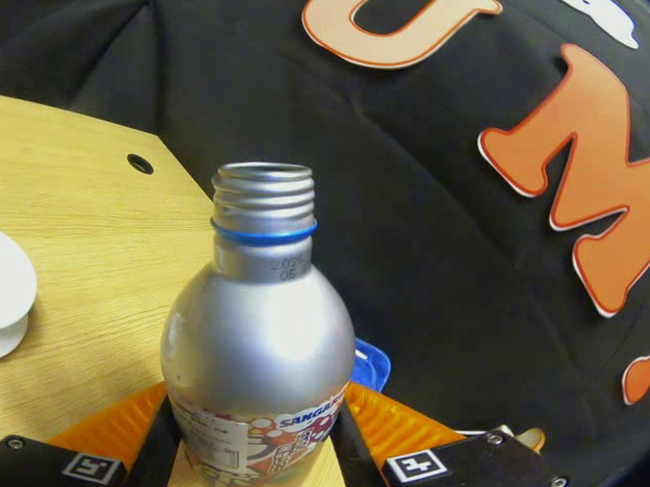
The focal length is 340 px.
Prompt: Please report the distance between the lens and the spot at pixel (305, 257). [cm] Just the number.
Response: 8.4

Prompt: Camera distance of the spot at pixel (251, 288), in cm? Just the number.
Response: 7.8

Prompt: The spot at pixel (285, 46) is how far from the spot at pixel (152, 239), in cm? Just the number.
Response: 43.5

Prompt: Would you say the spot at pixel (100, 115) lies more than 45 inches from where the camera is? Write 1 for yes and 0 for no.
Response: 0

